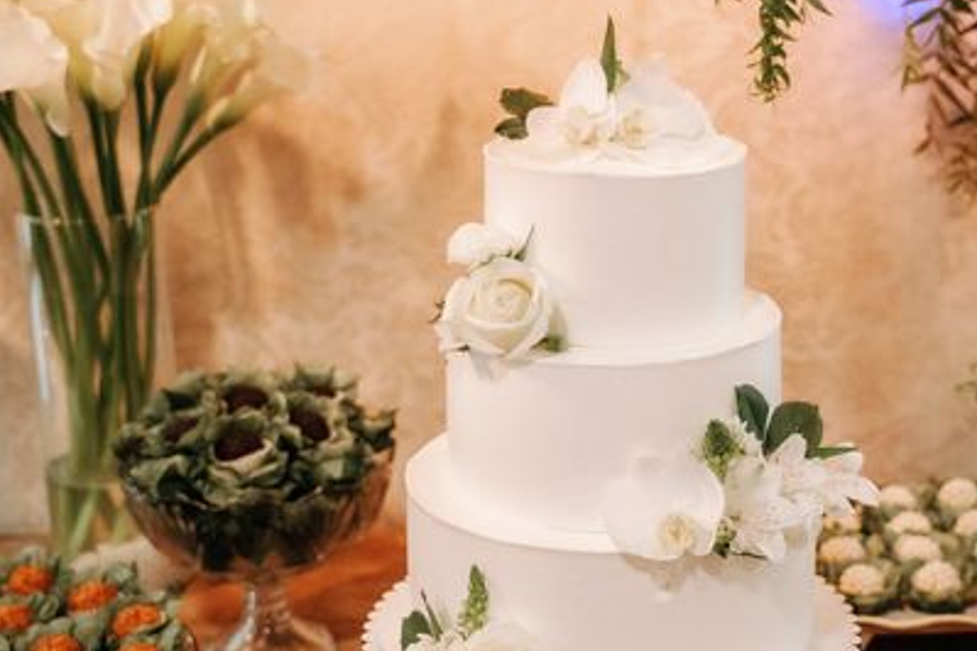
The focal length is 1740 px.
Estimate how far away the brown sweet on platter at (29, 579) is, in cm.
160.1
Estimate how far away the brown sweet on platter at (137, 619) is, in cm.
152.4
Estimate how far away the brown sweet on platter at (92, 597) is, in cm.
157.1
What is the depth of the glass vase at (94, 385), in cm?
183.0
